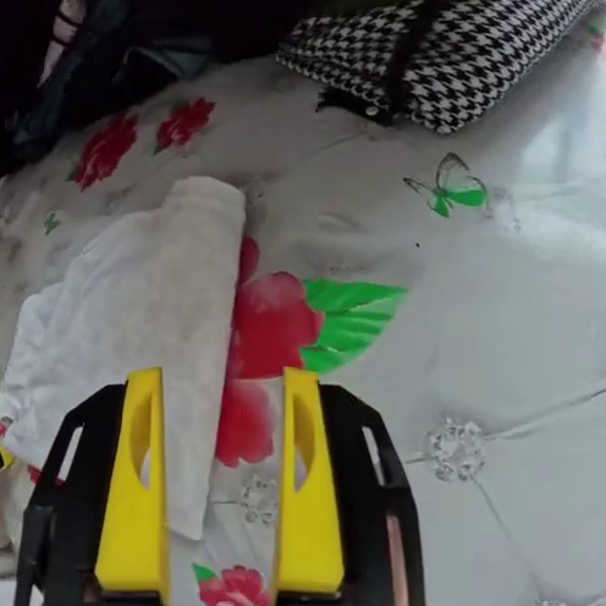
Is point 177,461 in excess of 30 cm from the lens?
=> no
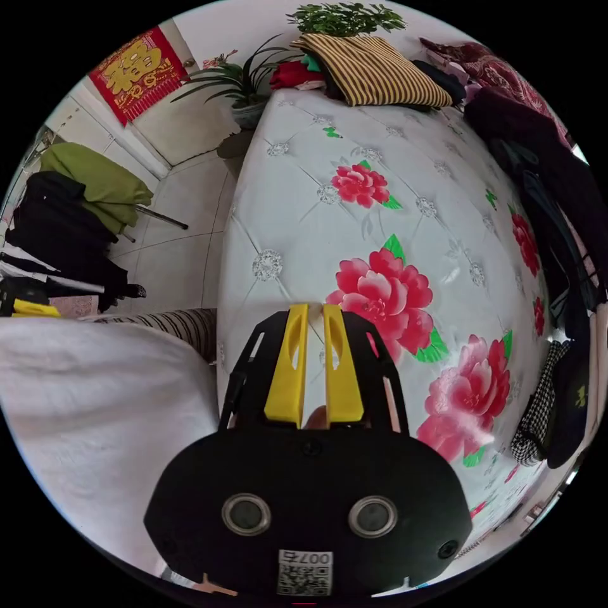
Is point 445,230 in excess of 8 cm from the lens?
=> yes
